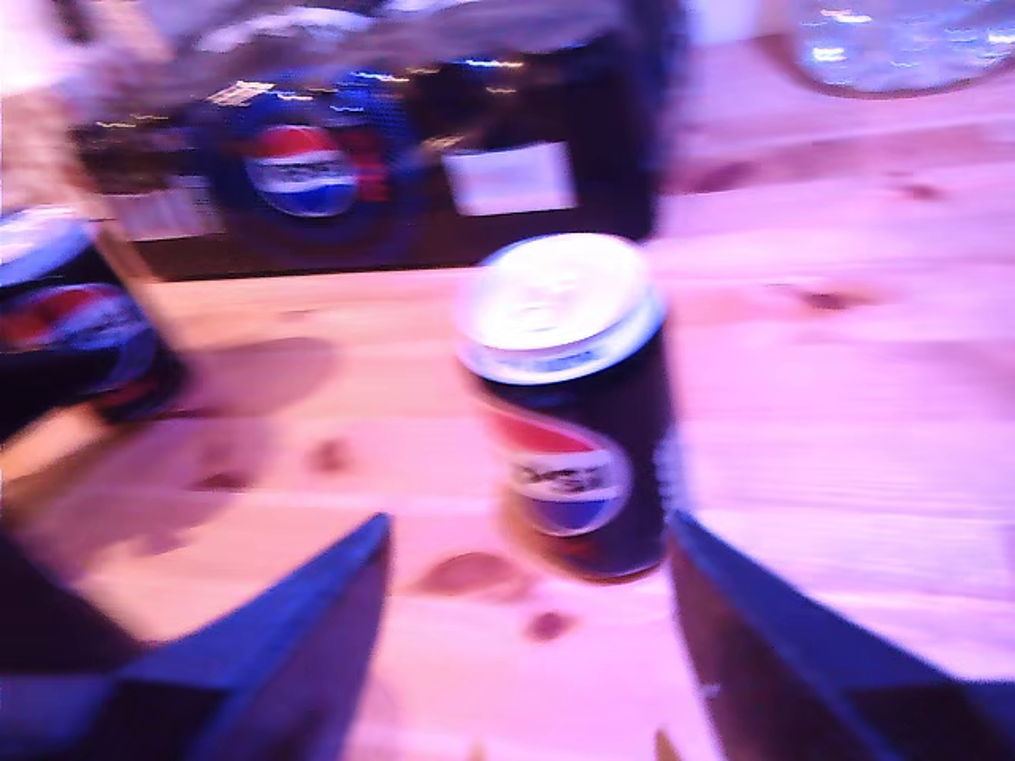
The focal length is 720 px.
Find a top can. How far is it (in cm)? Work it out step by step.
Position in the image: (559, 308)
Edges: (458, 324), (655, 291)
Span in pixels = sqrt((655 - 458)^2 + (324 - 291)^2) = 200 px
Actual span ≈ 5.8 cm
Depth = focal length * actual span / span in pixels = 720 * 5.8 / 200 = 20.9 cm
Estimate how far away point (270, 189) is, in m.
0.445
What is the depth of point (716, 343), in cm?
33.9
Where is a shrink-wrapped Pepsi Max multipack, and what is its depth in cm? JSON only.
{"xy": [403, 133], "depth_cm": 39.5}
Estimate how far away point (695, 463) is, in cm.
29.2
